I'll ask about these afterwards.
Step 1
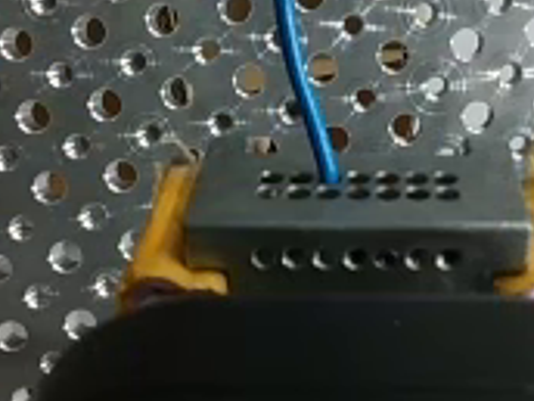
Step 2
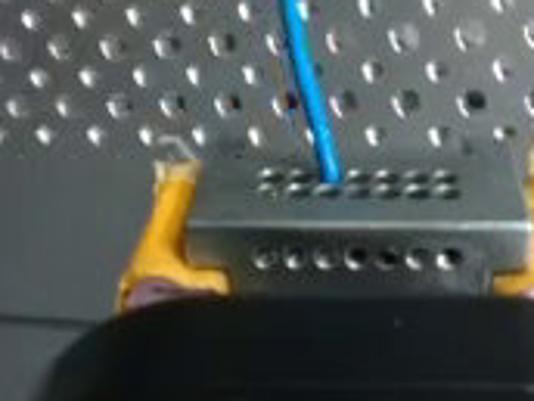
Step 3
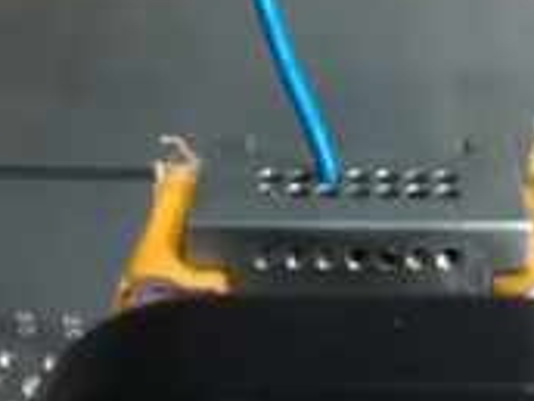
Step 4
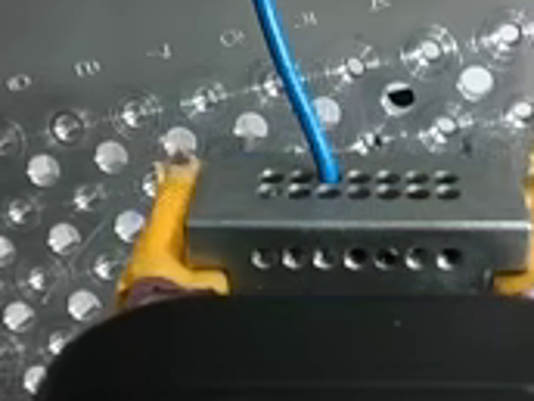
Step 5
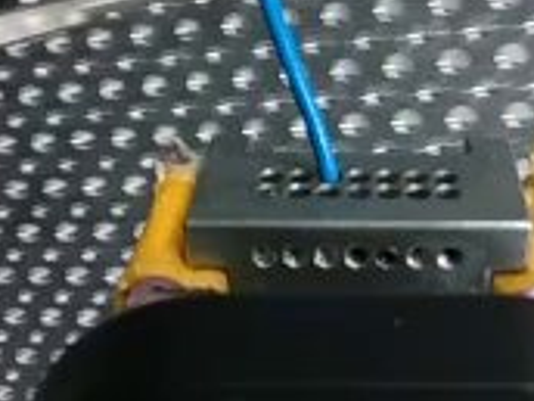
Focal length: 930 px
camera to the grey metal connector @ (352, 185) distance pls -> approximately 121 mm
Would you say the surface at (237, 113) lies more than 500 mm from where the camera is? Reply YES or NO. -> NO
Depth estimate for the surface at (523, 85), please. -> approximately 303 mm
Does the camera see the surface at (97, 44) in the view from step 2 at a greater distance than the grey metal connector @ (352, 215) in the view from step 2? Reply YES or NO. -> YES
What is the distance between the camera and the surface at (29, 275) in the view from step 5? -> approximately 429 mm
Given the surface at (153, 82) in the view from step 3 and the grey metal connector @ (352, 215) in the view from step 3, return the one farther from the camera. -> the surface at (153, 82) in the view from step 3
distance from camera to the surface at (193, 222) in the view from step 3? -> approximately 117 mm
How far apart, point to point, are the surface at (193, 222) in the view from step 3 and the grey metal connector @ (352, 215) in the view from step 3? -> approximately 20 mm
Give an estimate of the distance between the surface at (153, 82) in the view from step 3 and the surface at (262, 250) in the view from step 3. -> approximately 186 mm
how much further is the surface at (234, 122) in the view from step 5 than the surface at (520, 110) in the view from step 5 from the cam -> approximately 50 mm
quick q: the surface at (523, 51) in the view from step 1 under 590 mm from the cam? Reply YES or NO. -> YES
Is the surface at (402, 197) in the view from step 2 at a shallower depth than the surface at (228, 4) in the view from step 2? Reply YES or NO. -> YES
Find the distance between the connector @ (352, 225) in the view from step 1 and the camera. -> approximately 111 mm
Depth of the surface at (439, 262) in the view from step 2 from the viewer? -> approximately 113 mm
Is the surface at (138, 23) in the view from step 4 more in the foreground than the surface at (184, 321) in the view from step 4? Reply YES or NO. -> NO
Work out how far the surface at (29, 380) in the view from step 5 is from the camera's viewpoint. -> approximately 451 mm
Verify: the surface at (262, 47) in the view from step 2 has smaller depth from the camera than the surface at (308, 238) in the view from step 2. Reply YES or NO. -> NO
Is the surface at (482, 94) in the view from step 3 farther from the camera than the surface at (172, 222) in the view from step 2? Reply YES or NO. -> YES
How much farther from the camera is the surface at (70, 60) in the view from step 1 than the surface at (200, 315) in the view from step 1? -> approximately 173 mm
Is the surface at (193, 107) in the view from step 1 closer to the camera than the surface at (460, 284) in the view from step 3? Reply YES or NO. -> NO
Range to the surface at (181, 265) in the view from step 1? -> approximately 117 mm
